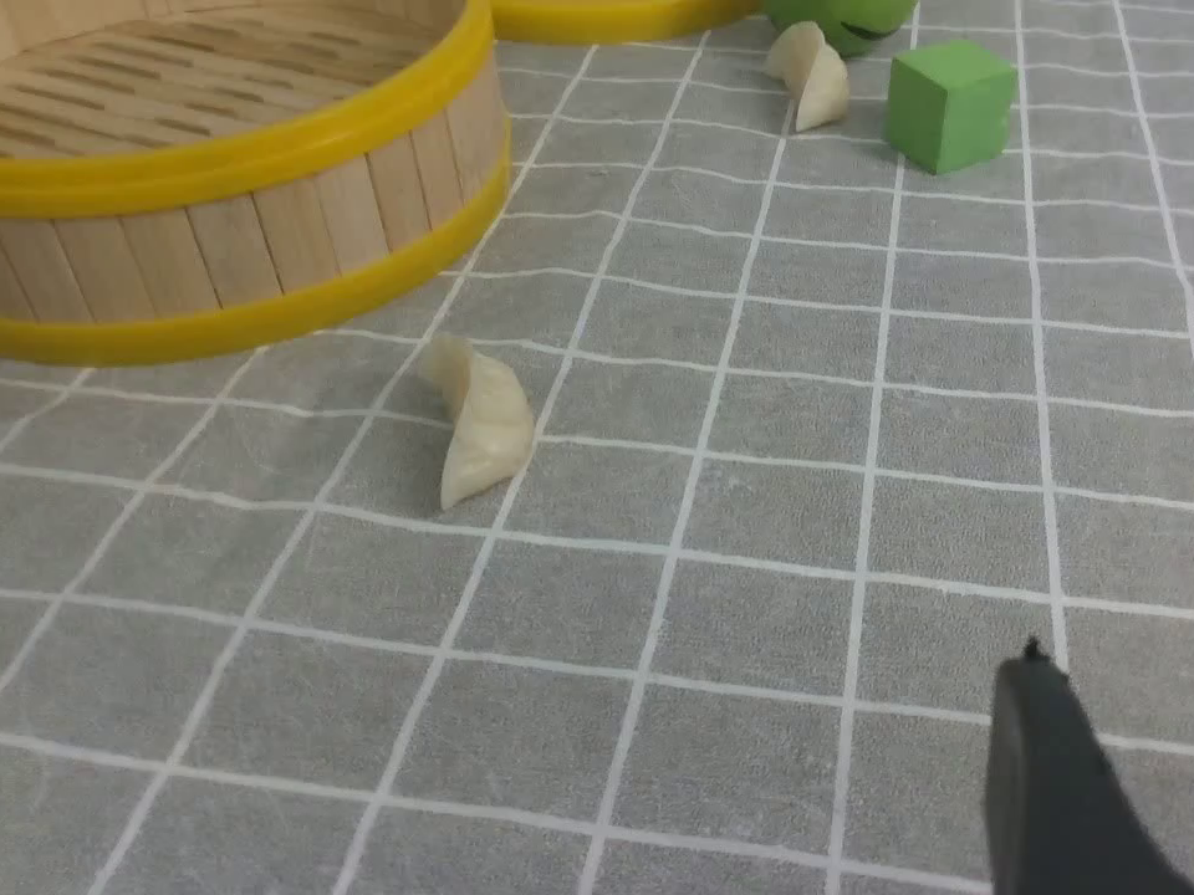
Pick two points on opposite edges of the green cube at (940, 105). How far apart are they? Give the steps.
Actual size ≈ 4.8 cm
Opposite edges: (887, 99), (1010, 115)
Apparent size = √((1010 − 887)² + (115 − 99)²) = 124 px
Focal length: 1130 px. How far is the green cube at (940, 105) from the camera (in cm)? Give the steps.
Distance from the camera = focal length × actual size / apparent size = 1130 × 4.8 / 124 = 43.7 cm
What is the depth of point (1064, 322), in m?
0.37
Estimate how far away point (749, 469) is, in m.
0.32
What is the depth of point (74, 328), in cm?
34.9
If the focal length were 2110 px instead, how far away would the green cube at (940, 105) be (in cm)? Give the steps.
Distance from the camera = focal length × actual size / apparent size = 2110 × 4.8 / 124 = 81.7 cm
